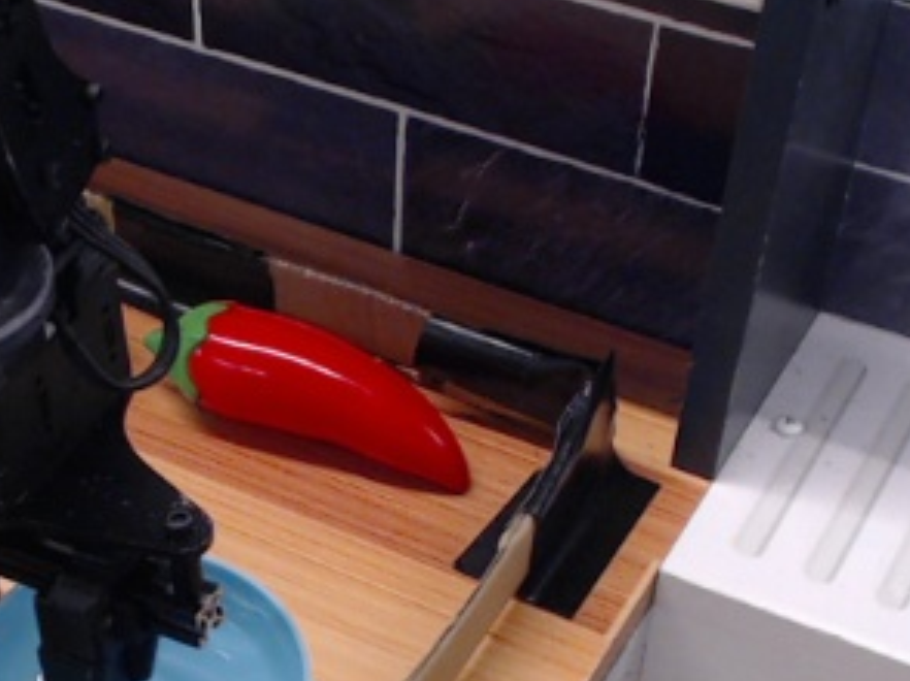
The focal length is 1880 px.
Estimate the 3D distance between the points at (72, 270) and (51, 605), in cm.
6.7
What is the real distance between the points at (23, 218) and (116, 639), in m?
0.095
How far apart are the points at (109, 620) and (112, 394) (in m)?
0.047
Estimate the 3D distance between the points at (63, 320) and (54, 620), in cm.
6.1
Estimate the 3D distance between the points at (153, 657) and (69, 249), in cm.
10.1
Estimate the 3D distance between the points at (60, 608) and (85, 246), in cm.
7.1
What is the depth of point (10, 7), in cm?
30.1
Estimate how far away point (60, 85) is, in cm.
32.8
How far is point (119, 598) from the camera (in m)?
0.379
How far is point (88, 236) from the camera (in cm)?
35.8
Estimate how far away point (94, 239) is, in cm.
36.1
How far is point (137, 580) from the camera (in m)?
0.379
